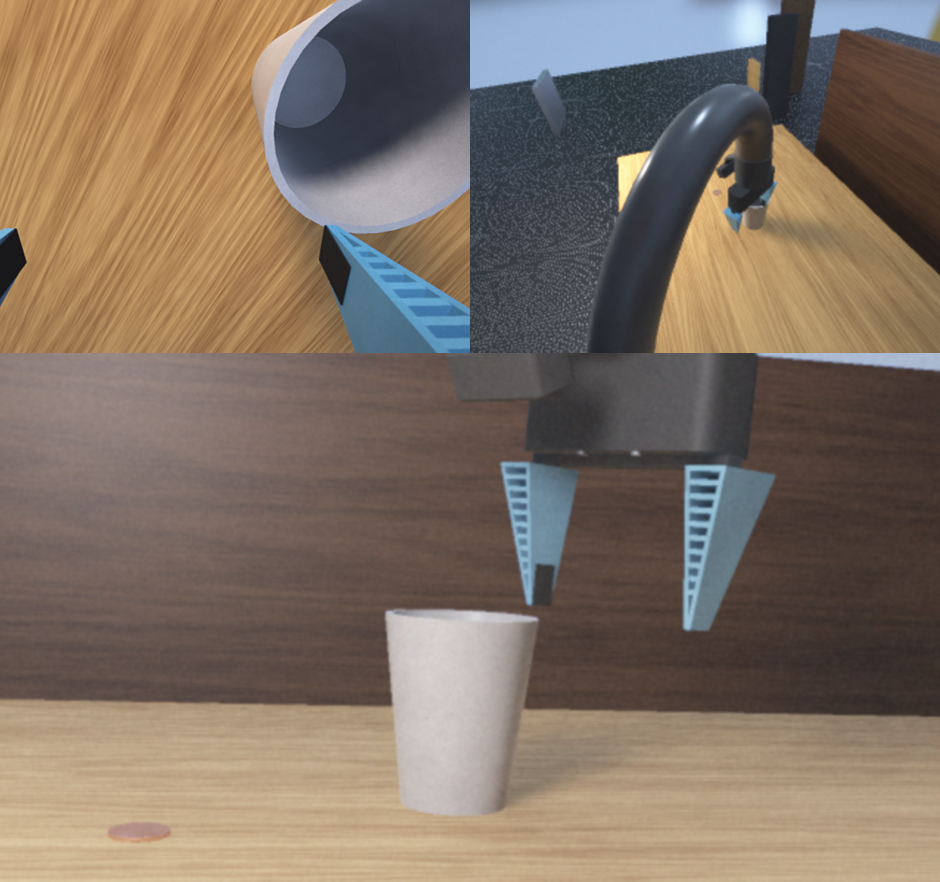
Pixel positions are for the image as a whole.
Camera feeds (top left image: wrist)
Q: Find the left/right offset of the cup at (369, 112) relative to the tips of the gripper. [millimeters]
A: Right 88 millimetres.
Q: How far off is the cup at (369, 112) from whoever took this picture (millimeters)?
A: 164 millimetres.
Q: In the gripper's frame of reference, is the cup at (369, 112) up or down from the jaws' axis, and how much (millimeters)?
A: Up 25 millimetres.
